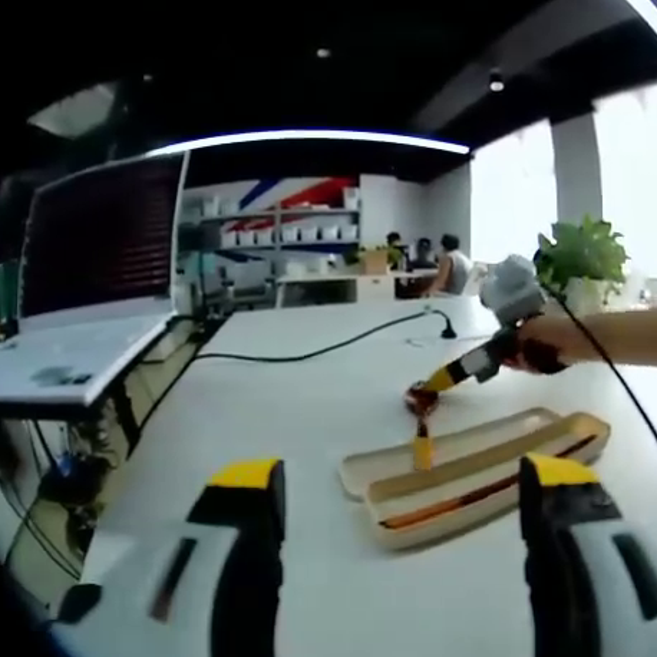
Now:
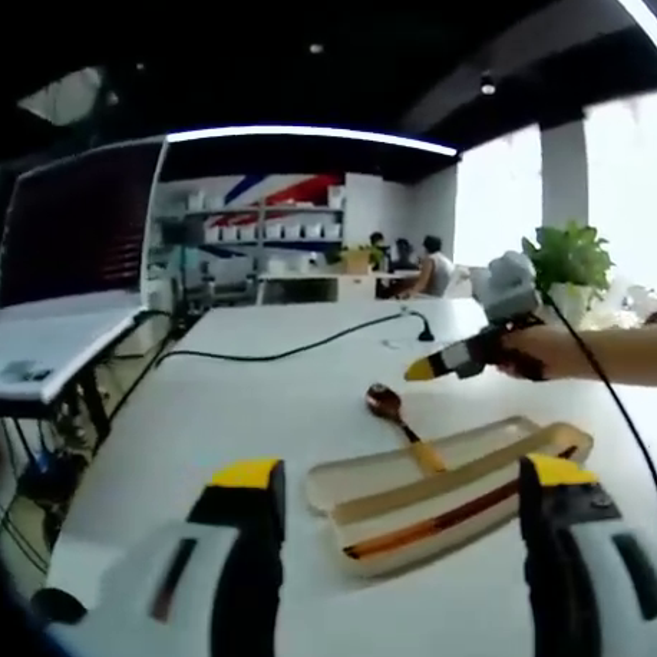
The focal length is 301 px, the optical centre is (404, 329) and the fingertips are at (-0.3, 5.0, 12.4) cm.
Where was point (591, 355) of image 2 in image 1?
[600, 346]
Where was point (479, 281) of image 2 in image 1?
[487, 284]
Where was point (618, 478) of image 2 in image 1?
[635, 464]
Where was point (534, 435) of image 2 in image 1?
[553, 425]
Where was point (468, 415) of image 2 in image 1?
[490, 408]
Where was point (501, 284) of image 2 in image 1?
[507, 286]
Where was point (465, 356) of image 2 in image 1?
[484, 360]
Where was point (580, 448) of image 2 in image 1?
[598, 437]
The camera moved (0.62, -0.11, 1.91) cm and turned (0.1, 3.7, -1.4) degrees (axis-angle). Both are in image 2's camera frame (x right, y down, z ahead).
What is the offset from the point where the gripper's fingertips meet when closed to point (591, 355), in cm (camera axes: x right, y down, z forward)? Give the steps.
Match in image 1: (600, 346)
Lens distortion: too large to triangulate
Depth by eye ≈ 23.8 cm
Right of the camera ≈ 17.3 cm
Down from the camera ≈ 2.4 cm
Offset = (right, down, depth) - fingertips = (17.3, 2.4, 23.8) - (-0.3, 5.0, 12.4) = (17.6, -2.6, 11.4) cm
Between the fingers? no
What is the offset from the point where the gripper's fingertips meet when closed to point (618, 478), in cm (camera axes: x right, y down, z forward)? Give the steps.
Match in image 1: (635, 464)
Lens distortion: too large to triangulate
Depth by eye ≈ 19.3 cm
Right of the camera ≈ 19.3 cm
Down from the camera ≈ 13.4 cm
Offset = (right, down, depth) - fingertips = (19.3, 13.4, 19.3) - (-0.3, 5.0, 12.4) = (19.6, 8.4, 6.9) cm
Between the fingers? no
